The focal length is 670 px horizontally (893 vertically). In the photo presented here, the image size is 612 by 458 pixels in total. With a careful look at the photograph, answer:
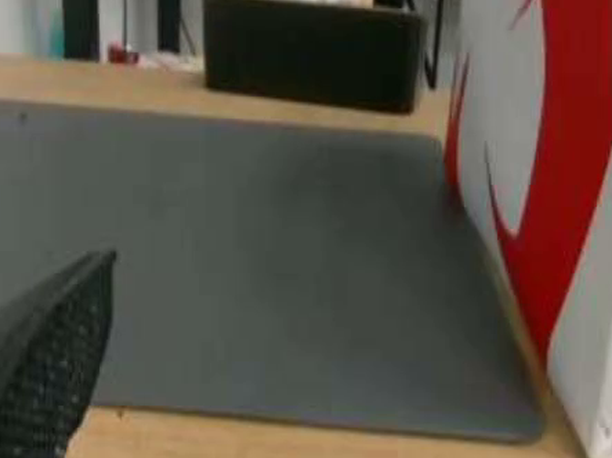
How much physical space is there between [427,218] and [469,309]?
112 millimetres

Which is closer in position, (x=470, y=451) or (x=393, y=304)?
(x=470, y=451)

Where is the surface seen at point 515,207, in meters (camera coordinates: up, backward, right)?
(0.006, -0.279, 0.089)

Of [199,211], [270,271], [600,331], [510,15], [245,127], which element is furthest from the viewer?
[245,127]

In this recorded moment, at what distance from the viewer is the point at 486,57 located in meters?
0.318

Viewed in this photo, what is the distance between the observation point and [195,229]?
384 mm

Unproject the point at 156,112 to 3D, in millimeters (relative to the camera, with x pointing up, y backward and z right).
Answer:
(79, -618, -136)

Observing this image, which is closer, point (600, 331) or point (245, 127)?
point (600, 331)

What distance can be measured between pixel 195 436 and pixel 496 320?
0.145m

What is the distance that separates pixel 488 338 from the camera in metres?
0.283

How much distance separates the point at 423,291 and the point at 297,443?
0.122 meters

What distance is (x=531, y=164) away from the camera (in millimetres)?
262

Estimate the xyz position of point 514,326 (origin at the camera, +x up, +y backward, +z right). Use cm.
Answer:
(-3.3, -29.4, 9.4)

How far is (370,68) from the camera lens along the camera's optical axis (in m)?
0.681

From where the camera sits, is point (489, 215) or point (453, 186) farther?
point (453, 186)

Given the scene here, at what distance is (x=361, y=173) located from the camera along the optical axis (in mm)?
498

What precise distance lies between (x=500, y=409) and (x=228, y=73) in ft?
1.767

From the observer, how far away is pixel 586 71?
21.7 cm

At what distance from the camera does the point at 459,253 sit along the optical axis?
0.369 meters

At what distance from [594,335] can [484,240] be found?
0.140 m

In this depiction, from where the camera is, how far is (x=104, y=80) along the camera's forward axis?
725 millimetres

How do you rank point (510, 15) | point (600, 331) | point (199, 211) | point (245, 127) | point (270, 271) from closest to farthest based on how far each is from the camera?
1. point (600, 331)
2. point (510, 15)
3. point (270, 271)
4. point (199, 211)
5. point (245, 127)

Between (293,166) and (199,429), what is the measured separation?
292 mm
